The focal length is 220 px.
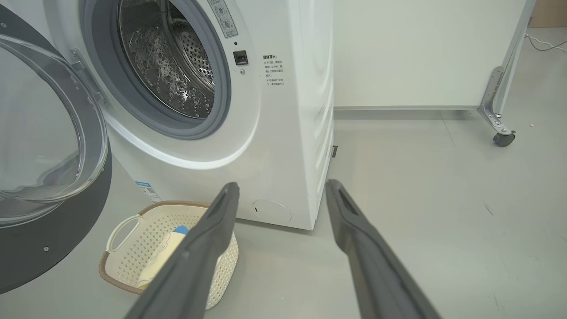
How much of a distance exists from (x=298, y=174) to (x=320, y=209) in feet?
0.806

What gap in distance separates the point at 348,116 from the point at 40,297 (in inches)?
50.63

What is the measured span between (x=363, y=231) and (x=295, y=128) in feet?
1.056

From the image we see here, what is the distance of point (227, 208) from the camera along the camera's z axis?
3.63 inches

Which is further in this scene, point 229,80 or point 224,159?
point 224,159

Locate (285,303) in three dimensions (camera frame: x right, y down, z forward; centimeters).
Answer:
(0.6, 31.7, 48.3)

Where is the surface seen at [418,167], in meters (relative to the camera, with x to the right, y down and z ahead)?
(0.461, 0.027, 0.743)

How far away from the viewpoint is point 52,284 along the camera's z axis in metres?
0.610

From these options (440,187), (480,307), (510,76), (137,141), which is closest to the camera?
(480,307)

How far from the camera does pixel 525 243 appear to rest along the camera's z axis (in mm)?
492

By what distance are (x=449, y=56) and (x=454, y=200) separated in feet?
1.718

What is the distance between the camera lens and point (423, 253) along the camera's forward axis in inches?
20.42

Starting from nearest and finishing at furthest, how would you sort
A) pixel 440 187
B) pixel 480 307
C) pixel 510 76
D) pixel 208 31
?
pixel 208 31, pixel 480 307, pixel 440 187, pixel 510 76

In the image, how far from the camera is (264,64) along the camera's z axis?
33.4cm

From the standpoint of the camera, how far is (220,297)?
0.495 metres

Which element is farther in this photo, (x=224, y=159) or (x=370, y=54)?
(x=370, y=54)

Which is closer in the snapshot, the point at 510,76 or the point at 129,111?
the point at 129,111

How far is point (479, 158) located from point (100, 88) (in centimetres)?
112.1

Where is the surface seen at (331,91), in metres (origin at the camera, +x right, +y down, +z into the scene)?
(0.153, -0.214, 0.686)

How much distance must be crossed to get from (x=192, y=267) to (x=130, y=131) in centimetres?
63.0

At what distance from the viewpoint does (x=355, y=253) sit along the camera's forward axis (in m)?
0.079

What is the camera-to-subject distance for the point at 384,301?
0.198ft

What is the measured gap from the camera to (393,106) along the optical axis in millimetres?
938
